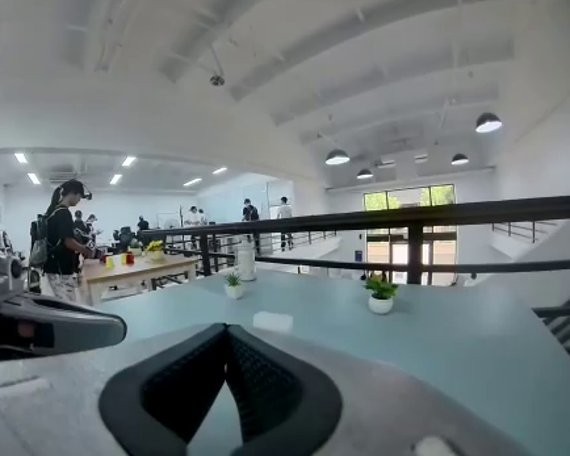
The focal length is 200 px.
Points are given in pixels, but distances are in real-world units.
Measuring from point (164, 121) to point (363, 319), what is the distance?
3.616 m

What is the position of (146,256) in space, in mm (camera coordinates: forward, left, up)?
(1590, 1312, -286)

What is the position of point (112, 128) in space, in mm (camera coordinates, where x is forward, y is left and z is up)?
(1945, 2341, 1475)

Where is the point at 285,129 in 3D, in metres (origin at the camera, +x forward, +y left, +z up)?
(5.333, -0.109, 2.743)

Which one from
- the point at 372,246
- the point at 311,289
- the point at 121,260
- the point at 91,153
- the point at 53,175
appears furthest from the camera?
the point at 372,246

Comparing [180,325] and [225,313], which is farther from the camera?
[225,313]

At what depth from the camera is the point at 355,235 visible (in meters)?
7.854

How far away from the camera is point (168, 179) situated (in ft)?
16.441

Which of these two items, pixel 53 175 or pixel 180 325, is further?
pixel 53 175

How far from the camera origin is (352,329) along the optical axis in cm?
45.2

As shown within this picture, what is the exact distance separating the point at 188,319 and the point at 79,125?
309.1 centimetres

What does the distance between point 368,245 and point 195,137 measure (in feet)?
22.746

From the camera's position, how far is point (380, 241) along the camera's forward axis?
24.272ft

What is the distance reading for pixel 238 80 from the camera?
11.041 feet

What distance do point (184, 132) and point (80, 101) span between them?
5.697 feet

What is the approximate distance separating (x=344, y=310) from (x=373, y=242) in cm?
770.2

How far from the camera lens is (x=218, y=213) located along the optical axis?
5458 mm

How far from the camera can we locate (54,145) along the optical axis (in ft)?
4.276

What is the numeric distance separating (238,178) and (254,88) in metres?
2.792

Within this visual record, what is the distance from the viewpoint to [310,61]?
306.4cm

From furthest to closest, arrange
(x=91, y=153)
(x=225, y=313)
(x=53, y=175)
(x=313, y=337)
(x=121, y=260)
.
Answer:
1. (x=53, y=175)
2. (x=91, y=153)
3. (x=121, y=260)
4. (x=225, y=313)
5. (x=313, y=337)

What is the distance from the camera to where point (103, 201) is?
424.6cm

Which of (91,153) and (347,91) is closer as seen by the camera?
(91,153)
